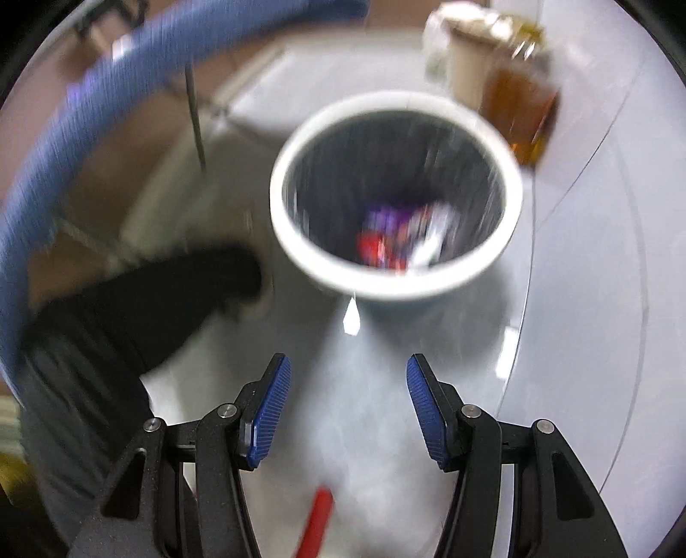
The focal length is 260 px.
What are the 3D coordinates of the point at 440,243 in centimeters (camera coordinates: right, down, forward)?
(13.2, -7.0, 35.6)

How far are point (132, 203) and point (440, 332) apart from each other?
1072 mm

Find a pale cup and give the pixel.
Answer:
[465, 69]

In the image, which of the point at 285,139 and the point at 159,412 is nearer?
the point at 159,412

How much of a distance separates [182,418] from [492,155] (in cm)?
72.3

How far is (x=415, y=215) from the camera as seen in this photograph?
37.9cm

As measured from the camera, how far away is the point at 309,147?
0.887 feet

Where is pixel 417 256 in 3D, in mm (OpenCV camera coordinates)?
(98, -50, 361)

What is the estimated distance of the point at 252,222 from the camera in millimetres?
578

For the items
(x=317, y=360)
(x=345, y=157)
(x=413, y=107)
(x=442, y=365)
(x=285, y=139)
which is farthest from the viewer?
(x=285, y=139)

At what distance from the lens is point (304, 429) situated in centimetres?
42.3

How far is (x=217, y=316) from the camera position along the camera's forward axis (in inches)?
20.50

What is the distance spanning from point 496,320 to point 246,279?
1.554 ft

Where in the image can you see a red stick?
(317, 524)

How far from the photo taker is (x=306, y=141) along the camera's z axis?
0.865ft

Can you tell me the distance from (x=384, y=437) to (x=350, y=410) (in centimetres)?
7.6

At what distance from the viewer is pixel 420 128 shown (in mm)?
271

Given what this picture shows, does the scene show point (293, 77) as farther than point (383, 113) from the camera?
Yes

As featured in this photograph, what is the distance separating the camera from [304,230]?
258 mm
